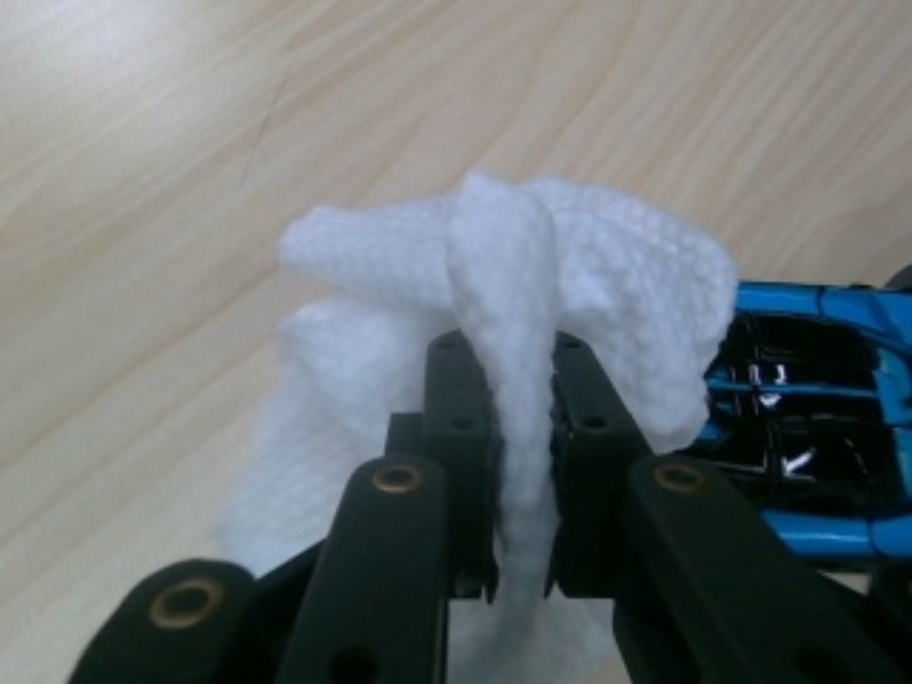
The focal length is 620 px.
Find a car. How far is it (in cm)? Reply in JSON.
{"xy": [873, 434], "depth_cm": 12.9}
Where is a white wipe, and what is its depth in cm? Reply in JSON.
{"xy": [508, 263], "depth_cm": 9.5}
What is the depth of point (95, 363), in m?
0.148
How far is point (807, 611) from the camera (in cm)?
5.0
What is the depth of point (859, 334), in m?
0.140
